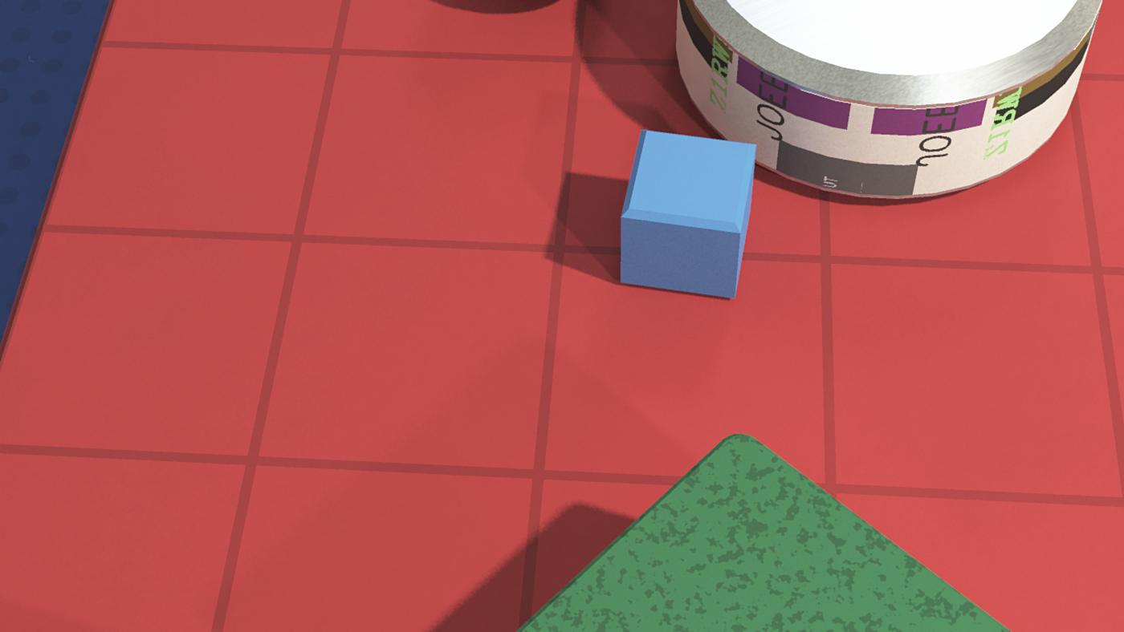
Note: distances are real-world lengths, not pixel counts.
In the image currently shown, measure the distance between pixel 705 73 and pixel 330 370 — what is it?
9.7 centimetres

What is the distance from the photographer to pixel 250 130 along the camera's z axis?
1.244 feet

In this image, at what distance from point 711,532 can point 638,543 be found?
0.037 feet

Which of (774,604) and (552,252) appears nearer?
(774,604)

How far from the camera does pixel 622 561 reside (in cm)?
27.2

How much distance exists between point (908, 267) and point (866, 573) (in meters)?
0.098

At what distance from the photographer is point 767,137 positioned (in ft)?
1.171

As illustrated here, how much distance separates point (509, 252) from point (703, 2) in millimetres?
63

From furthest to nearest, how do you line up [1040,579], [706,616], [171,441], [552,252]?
[552,252], [171,441], [1040,579], [706,616]

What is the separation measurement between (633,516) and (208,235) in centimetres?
10.7

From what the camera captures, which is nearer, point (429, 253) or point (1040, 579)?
point (1040, 579)

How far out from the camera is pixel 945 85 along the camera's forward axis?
0.336m

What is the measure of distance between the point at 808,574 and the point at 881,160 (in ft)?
0.355

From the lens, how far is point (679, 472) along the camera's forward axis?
0.326m

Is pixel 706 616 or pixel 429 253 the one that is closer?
pixel 706 616

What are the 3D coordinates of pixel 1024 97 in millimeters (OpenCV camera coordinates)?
(89, -42, 344)

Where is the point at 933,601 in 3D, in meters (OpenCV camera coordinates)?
(0.055, 0.043, 0.267)

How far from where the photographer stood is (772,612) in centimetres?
26.7

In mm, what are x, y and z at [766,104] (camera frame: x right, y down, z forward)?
(40, -41, 350)

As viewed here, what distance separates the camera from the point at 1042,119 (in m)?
0.356

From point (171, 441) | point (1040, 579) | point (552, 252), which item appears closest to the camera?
point (1040, 579)

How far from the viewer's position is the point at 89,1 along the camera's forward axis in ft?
4.562

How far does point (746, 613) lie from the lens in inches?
10.50
